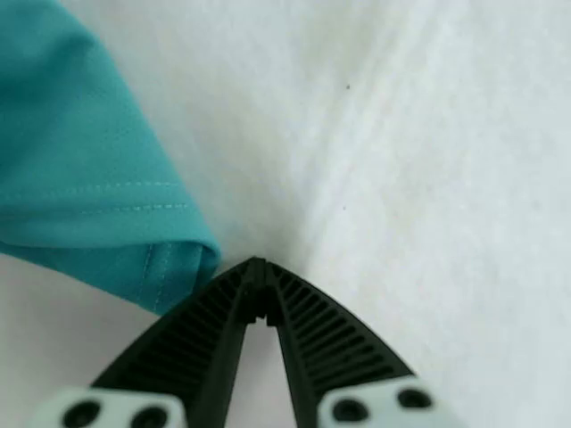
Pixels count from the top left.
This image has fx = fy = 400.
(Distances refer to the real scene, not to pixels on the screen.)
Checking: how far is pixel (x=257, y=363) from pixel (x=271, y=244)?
44 mm
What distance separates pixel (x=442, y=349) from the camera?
135 mm
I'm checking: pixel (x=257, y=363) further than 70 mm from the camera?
Yep
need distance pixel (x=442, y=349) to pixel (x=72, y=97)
136 mm
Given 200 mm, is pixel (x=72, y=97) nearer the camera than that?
Yep
